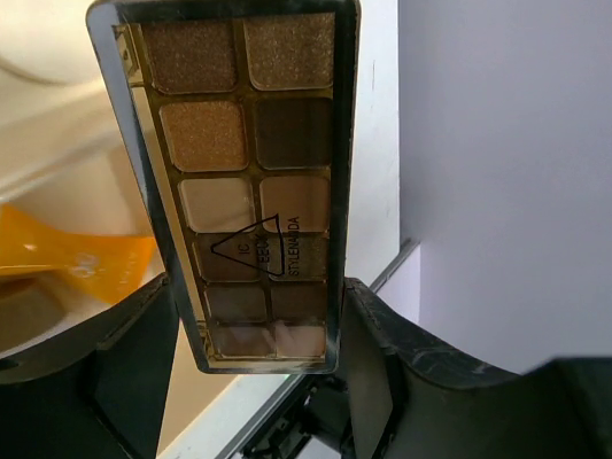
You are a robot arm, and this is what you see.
Input: I want the one farther from the camera, the spot at pixel (41, 394) or the spot at pixel (517, 362).
Output: spot at pixel (517, 362)
Input: Distance of the spot at pixel (114, 342) relative to the spot at pixel (325, 142)? [centimetres] Digits only.
Output: 7
Input: What's the z-distance of the spot at pixel (211, 367) from the camera? [centimetres] Digits only.
Output: 16
Input: Compare the depth of the spot at pixel (421, 191) and the spot at pixel (114, 342); which is closer to the camera?
Output: spot at pixel (114, 342)
Input: what is distance of the spot at pixel (325, 142) to the camera
[centimetres] Digits only.
Output: 11
Input: Is the spot at pixel (144, 308) at less than 20 centimeters from the camera? (Y/N)
Output: Y.
Input: How far apart are the spot at pixel (211, 367) and the spot at pixel (41, 394) in real space, point to point? [centimetres] Digits only.
Output: 10
